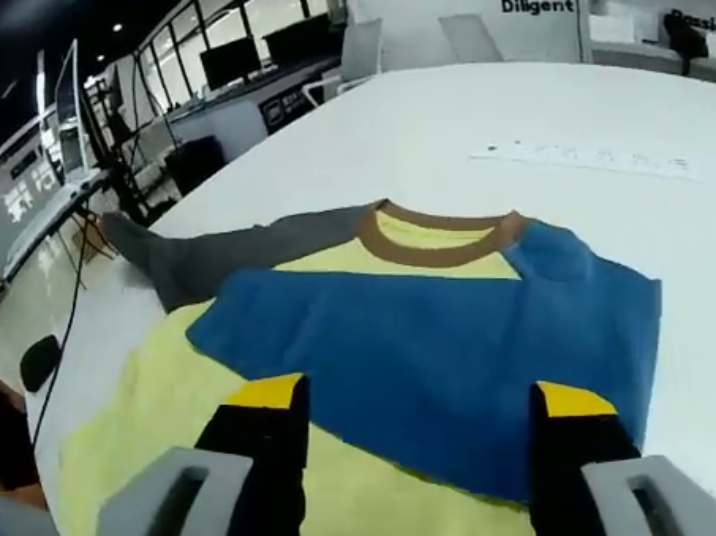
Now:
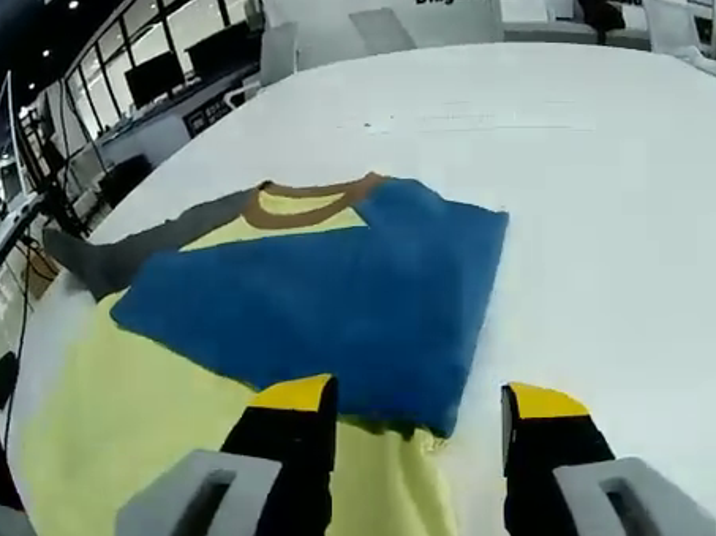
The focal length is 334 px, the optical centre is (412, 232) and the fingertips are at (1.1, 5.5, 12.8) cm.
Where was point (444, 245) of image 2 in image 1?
[611, 317]
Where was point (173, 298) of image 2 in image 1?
[269, 329]
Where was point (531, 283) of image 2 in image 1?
[685, 364]
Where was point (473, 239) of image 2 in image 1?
[636, 312]
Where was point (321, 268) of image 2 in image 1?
[473, 327]
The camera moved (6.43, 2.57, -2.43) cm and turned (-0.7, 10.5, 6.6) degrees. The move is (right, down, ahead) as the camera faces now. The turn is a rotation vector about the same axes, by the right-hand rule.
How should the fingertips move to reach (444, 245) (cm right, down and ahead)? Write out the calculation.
In image 1: (611, 317)
Lens distortion: too large to triangulate
Depth by eye ~ 20.3 cm
Right of the camera = (x - centre x) * depth / focal length = (444 - 412) * 20.3 / 334 = 1.9 cm
Down from the camera = (y - centre y) * depth / focal length = (245 - 232) * 20.3 / 334 = 0.8 cm
From the fingertips = (right, down, depth) - fingertips = (1.9, 0.8, 20.3) - (1.1, 5.5, 12.8) = (0.8, -4.7, 7.5) cm
Between the fingers? no
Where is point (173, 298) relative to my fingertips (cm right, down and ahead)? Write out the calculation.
In image 1: (269, 329)
Lens distortion: large, but it has little effect on this depth
Corrected for the turn = (269, 329) rotated by (0.7, -10.5, -6.6) degrees = (204, 355)
Disparity in y = 355 - 298 = 57 px
Pixels from centre = 355 - 232 = 123 px
Depth = (focal length * move down - pixels from centre * move ahead) / disparity = (334 * 2.57 - 123 * (-2.43)) / 57 = (858.38 - (-298.89)) / 57 = 1157.27 / 57 = 20.3 cm
Right of the camera ~ -18.2 cm
Down from the camera ~ 5.0 cm
From the fingertips = (right, down, depth) - fingertips = (-18.2, 5.0, 20.3) - (1.1, 5.5, 12.8) = (-19.3, -0.5, 7.5) cm
Between the fingers? no
